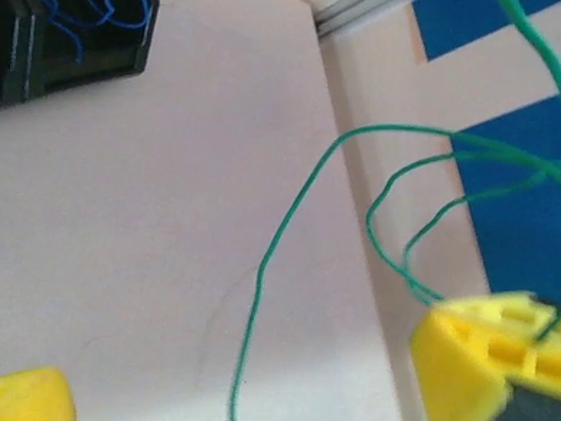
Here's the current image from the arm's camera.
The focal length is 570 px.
**Question:** Relative to the camera, is pixel 196,199 nearer than pixel 508,46?
**Answer:** yes

**Question:** Relative to the camera, is pixel 232,408 farther off than pixel 486,278?
**Answer:** no

**Question:** What is the distance between the camera and pixel 326,374 (cm)?
**Answer:** The depth of pixel 326,374 is 60.9 cm.

**Question:** Let me know the depth of pixel 369,317. (in cm)
**Answer:** Pixel 369,317 has a depth from the camera of 70.8 cm.

**Question:** How far away from the viewer does pixel 328,369 sit (cm)?
**Answer:** Along the camera's viewing axis, pixel 328,369 is 61.4 cm out.

**Question:** What's the spatial distance between pixel 196,199 and pixel 232,408 (cm)?
**Answer:** Measured in 3D, the distance from pixel 196,199 to pixel 232,408 is 18.7 cm.

**Question:** Find the real distance, not the image one, between pixel 369,317 and pixel 328,369. (in cm)
**Answer:** The straight-line distance between pixel 369,317 and pixel 328,369 is 11.8 cm.

